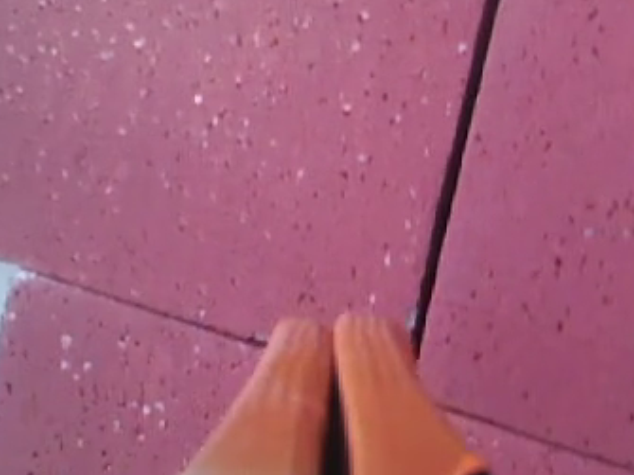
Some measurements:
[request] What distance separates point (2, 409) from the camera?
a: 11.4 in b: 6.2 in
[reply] a
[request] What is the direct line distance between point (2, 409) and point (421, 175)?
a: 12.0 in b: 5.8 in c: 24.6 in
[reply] b
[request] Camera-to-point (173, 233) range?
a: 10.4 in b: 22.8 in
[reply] a
